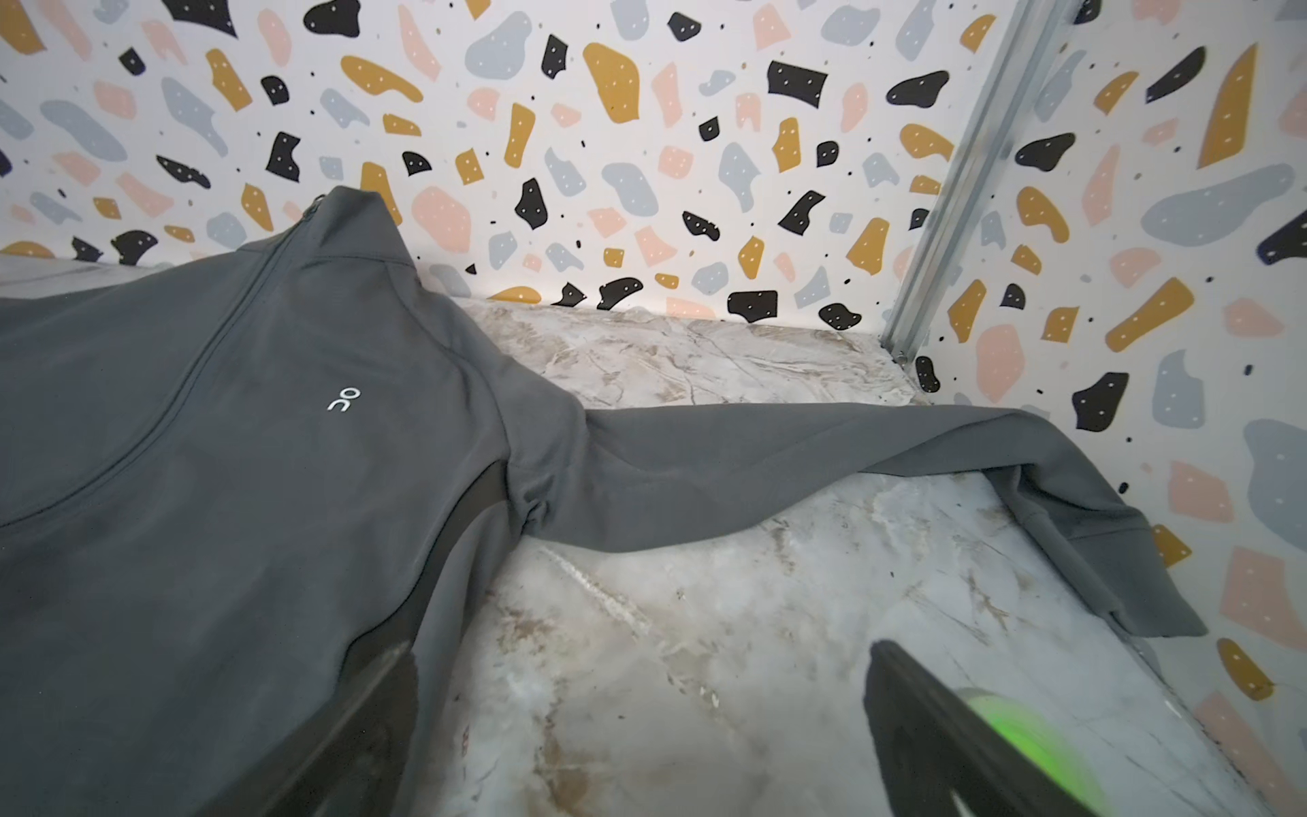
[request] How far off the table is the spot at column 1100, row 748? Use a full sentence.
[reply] The spot at column 1100, row 748 is 0.0 centimetres above the table.
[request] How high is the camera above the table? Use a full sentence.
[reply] The camera is 20.0 centimetres above the table.
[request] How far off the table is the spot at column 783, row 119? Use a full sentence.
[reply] Measured up from the table, the spot at column 783, row 119 is at 17.0 centimetres.
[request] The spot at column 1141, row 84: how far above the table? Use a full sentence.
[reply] The spot at column 1141, row 84 is 22.0 centimetres above the table.
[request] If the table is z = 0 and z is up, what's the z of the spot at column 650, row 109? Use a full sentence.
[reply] Measured up from the table, the spot at column 650, row 109 is at 16.5 centimetres.
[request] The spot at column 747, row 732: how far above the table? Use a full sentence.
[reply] The spot at column 747, row 732 is 0.0 centimetres above the table.
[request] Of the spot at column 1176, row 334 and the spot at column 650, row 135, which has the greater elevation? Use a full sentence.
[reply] The one that's higher is the spot at column 650, row 135.
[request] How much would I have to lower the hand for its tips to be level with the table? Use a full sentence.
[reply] The fingertips are 10.5 centimetres off the table.
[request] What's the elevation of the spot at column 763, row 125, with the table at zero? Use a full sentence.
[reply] Measured up from the table, the spot at column 763, row 125 is at 16.4 centimetres.
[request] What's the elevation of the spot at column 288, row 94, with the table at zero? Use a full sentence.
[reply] Measured up from the table, the spot at column 288, row 94 is at 14.5 centimetres.
